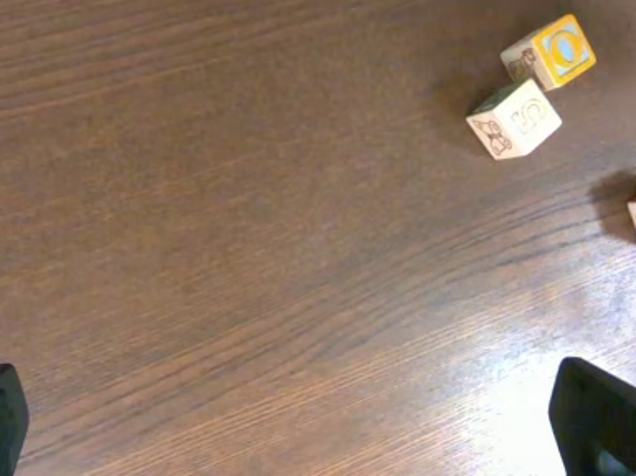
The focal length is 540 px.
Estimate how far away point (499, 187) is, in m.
0.311
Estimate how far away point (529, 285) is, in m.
0.314
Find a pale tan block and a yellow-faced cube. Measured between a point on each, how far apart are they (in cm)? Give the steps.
Pale tan block: at (516, 119), depth ≈ 28.1 cm
Yellow-faced cube: at (552, 57), depth ≈ 28.7 cm
Difference across the image ≈ 4.1 cm
Depth difference = 28.7 - 28.1 = 0.6 cm
Total distance = √(difference across the image² + depth difference²) = √(4.1² + 0.6²) = 4.1 cm
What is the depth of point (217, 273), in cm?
28.0
